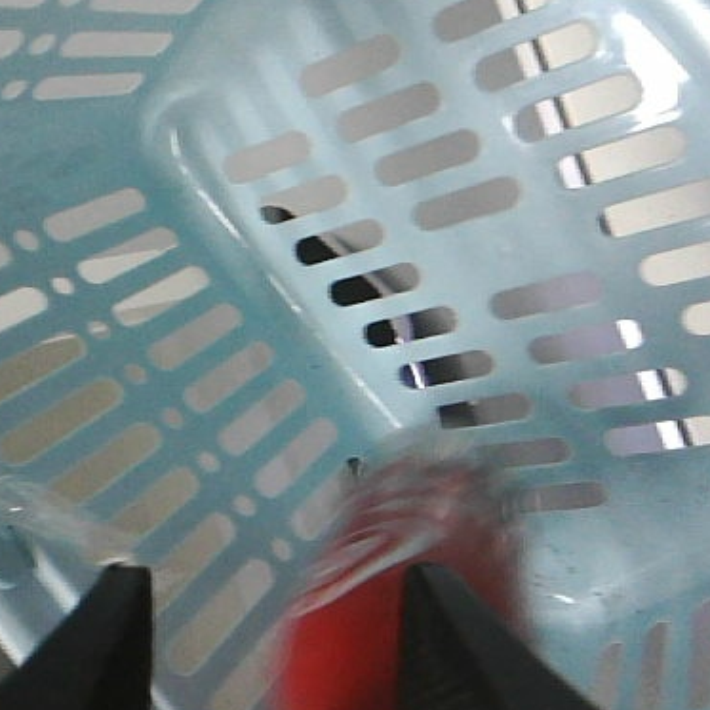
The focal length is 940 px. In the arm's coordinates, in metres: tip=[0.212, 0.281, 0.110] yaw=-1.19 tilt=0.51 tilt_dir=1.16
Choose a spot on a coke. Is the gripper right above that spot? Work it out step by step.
Coke: pixel (362, 697)
Where the gripper would land: (421, 538)
Offset right in the image ≈ 0.000 m
Offset up in the image ≈ -0.019 m
Image right, in the arm's axes = (cos(yaw), sin(yaw)) = (cos(-1.19), sin(-1.19)) = (0.372, -0.928)
Image up, in the arm's axes = (-sin(yaw), cos(yaw)) = (0.928, 0.372)
Move = offset right · image right + offset up · image up = 0.000 · (0.372, -0.928) + (-0.019) · (0.928, 0.372) = (-0.018, -0.007) m
New position = tip + move = (0.212, 0.281) + (-0.018, -0.007) = (0.194, 0.274) m
Distance to move = √((-0.018)² + (-0.007)²) = 0.019 m
Lined up (within 0.02 m)? 0.019 < 0.02, so yes
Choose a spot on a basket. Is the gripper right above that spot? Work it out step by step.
Basket: pixel (50, 202)
Where the gripper would land: (421, 538)
Offset right in the image ≈ -0.142 m
Offset up in the image ≈ 0.092 m
Image right, in the arm's axes = (cos(yaw), sin(yaw)) = (cos(-1.19), sin(-1.19)) = (0.372, -0.928)
Image up, in the arm's axes = (-sin(yaw), cos(yaw)) = (0.928, 0.372)
Move = offset right · image right + offset up · image up = -0.142 · (0.372, -0.928) + 0.092 · (0.928, 0.372) = (0.033, 0.166) m
New position = tip + move = (0.212, 0.281) + (0.033, 0.166) = (0.245, 0.447) m
Distance to move = √(0.033² + 0.166²) = 0.169 m
Lined up (within 0.02 m)? 0.169 ≥ 0.02, so no
